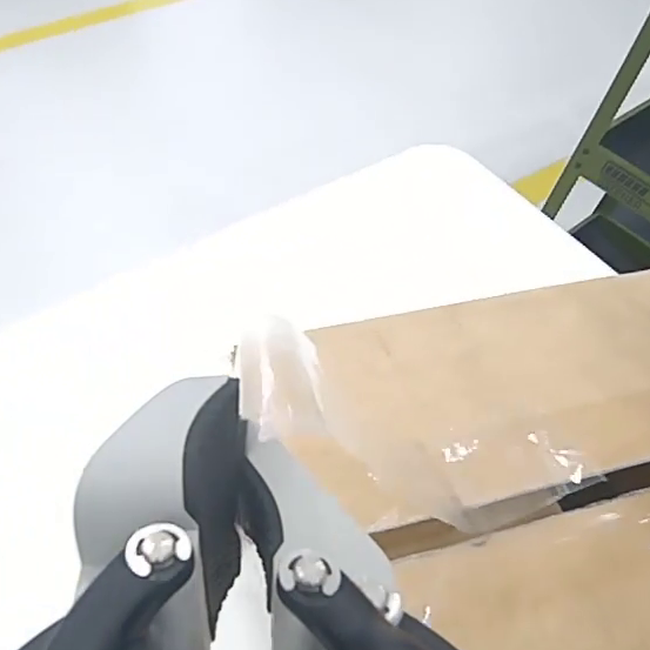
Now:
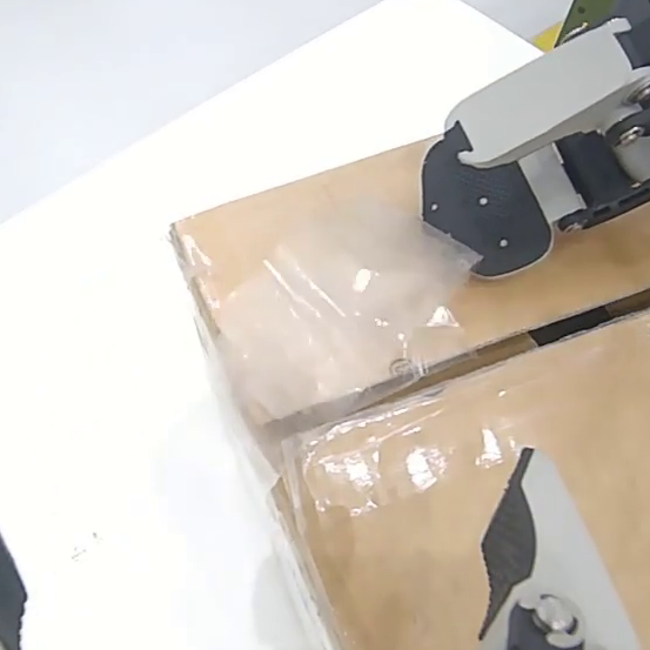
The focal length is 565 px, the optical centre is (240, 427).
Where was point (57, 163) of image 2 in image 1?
[79, 233]
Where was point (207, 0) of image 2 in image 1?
[237, 103]
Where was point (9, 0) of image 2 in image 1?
[54, 76]
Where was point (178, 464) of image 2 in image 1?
hidden
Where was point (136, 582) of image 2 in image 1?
out of view
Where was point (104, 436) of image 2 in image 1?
hidden
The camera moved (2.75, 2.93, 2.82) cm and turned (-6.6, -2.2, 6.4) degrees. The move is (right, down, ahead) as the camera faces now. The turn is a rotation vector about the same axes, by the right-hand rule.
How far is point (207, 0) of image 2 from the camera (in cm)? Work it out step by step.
In image 1: (237, 103)
Lens distortion: too large to triangulate
Depth by eye ≈ 155.0 cm
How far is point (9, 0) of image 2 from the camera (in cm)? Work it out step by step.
In image 1: (54, 76)
Lens distortion: too large to triangulate
Depth by eye ≈ 161.9 cm
